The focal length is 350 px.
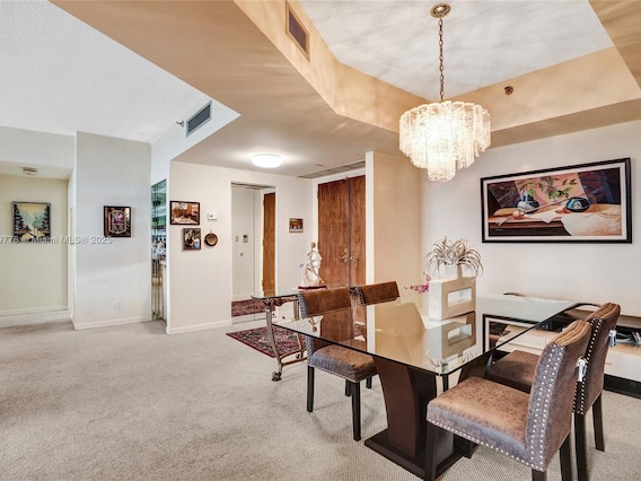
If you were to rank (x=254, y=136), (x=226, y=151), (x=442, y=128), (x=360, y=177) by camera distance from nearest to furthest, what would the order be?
1. (x=442, y=128)
2. (x=254, y=136)
3. (x=226, y=151)
4. (x=360, y=177)

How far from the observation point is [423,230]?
4.69 m

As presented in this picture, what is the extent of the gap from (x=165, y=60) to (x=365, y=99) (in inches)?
68.7

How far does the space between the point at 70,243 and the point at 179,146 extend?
3.40 m

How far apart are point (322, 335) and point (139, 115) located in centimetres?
397

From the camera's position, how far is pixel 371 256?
421 cm

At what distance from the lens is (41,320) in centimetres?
585

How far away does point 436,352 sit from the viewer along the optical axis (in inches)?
66.7

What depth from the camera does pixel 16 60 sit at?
3141 millimetres

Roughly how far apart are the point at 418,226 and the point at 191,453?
3.63 metres

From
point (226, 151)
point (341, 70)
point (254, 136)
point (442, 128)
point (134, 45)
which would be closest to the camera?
point (134, 45)

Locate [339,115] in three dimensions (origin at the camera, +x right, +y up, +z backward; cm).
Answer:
(16, 107, -300)

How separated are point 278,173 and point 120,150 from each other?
8.12 ft

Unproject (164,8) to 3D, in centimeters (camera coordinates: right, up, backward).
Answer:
(-70, 104, -158)

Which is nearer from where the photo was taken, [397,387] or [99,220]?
[397,387]

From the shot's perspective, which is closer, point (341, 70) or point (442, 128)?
point (442, 128)

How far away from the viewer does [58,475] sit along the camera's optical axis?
1.94 m

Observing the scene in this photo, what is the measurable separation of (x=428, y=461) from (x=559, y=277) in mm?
2767

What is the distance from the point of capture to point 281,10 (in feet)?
6.47

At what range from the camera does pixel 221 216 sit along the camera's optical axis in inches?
209

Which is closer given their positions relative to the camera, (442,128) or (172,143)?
(442,128)

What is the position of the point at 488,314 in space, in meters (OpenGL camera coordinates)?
(1.19, -0.52, -2.46)

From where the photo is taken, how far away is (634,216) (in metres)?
3.10
